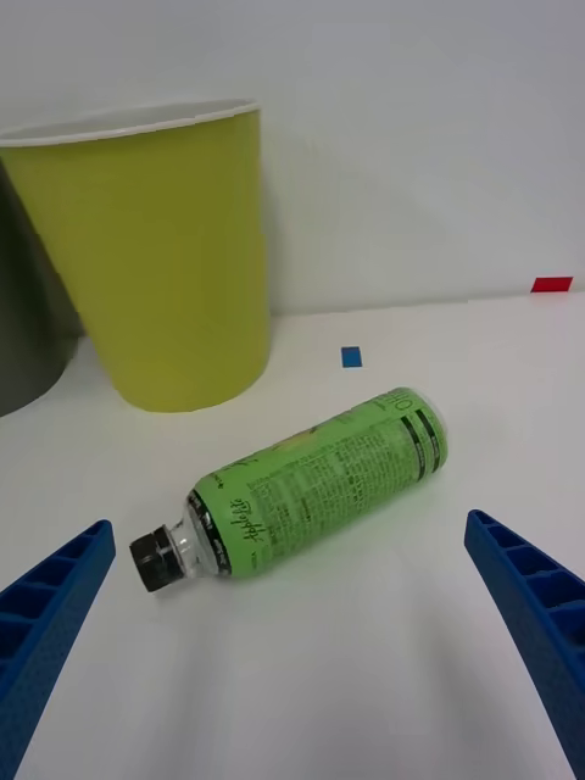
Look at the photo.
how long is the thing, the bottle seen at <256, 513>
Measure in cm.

20.4 centimeters

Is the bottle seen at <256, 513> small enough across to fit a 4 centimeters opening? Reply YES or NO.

NO

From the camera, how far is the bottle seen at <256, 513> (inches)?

10.3 inches

